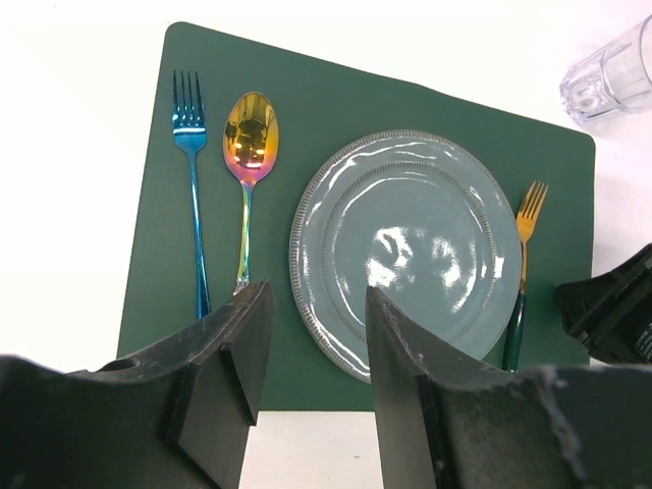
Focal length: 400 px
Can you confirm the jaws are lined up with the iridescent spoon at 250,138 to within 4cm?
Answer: No
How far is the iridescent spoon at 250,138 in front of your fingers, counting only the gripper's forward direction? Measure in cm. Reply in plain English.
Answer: Along the gripper's pointing direction, the iridescent spoon at 250,138 lies ahead of the fingertips by 17.0cm.
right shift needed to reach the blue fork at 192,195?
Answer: No
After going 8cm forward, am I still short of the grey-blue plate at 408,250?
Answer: Yes
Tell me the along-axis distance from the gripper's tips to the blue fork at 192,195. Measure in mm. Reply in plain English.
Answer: Depth-wise, along the approach, the blue fork at 192,195 lies in front of the fingers by 141mm.
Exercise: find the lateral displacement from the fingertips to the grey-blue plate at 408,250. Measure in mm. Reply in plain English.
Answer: Seen from the wrist camera, the grey-blue plate at 408,250 is offset from the fingertips by 71mm to the right.
